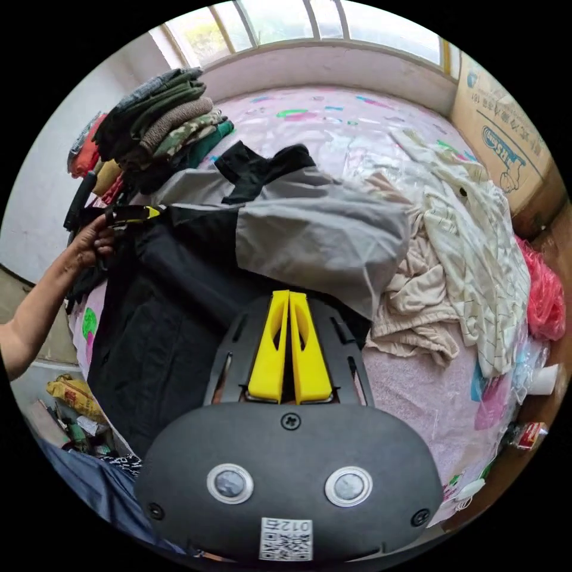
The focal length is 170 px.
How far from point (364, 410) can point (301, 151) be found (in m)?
0.408

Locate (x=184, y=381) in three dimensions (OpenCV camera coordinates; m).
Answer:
(-0.189, 0.165, 0.245)

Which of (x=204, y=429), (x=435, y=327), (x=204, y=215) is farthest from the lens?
(x=204, y=215)

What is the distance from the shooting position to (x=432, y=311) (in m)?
0.211

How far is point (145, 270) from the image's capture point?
0.312 metres

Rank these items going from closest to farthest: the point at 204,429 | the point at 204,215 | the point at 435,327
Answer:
the point at 204,429
the point at 435,327
the point at 204,215

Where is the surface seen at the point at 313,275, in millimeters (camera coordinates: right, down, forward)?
(37, -22, 234)

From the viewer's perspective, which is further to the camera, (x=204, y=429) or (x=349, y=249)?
(x=349, y=249)

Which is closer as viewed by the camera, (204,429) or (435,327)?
(204,429)

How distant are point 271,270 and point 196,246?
0.174m

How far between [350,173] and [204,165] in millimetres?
512

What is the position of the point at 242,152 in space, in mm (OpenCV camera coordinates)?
(-124, -378, 355)

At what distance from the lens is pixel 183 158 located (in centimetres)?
37.9

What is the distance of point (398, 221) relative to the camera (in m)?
0.207

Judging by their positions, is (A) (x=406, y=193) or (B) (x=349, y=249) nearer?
(B) (x=349, y=249)

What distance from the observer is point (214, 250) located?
0.294m

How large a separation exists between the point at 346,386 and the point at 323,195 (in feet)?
1.062

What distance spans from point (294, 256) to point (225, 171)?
33.1 cm

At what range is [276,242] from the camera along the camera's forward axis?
0.824 feet

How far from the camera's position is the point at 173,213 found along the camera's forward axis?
31.8 centimetres

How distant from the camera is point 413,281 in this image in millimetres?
232

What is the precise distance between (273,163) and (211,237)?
0.711 ft

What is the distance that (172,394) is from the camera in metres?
0.234
